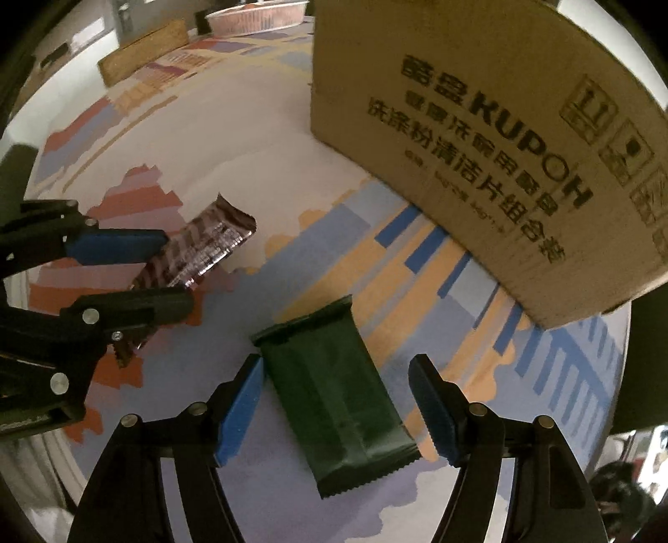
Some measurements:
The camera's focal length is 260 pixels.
Relative to the camera, point (234, 268) sits at a depth of fourteen centimetres.
Looking at point (313, 140) and point (164, 300), the one further back is point (313, 140).
The z-distance from the camera to point (351, 178) is seventeen centimetres.
Of the two, point (122, 282) and point (546, 265), the one nearest the camera is point (546, 265).
The range from the camera to point (233, 183) is sixteen centimetres.
